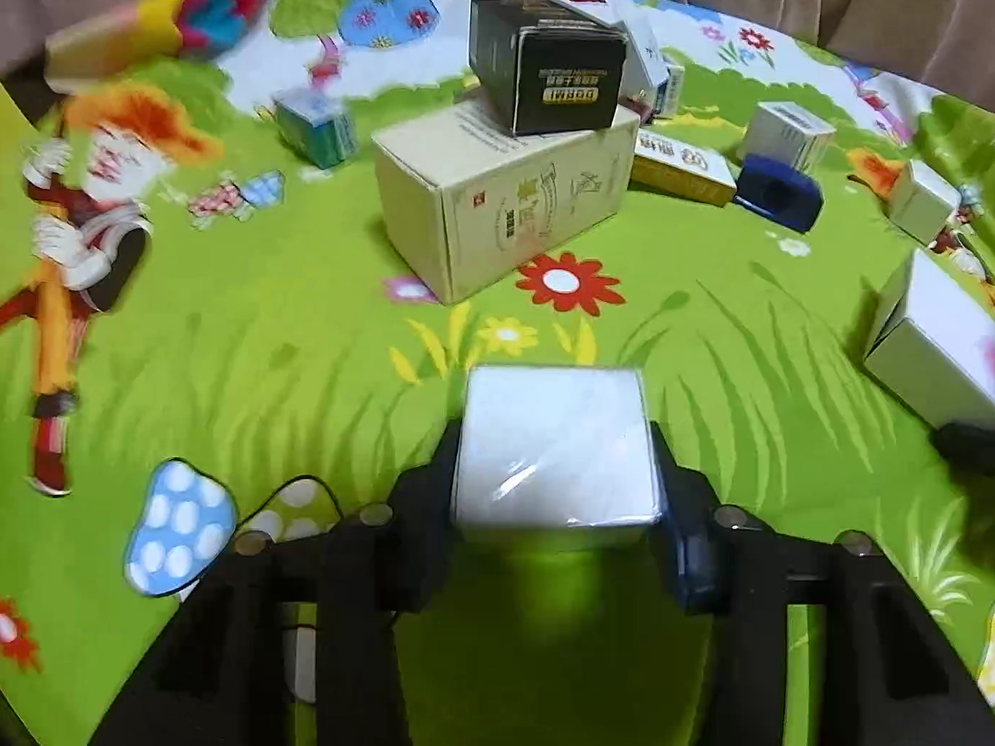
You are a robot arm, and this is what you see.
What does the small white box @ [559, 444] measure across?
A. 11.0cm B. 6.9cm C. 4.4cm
C
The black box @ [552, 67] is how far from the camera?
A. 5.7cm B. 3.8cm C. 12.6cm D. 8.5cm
C
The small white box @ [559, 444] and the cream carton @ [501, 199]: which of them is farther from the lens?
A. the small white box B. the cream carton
B
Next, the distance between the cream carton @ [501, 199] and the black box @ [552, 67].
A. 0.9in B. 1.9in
B
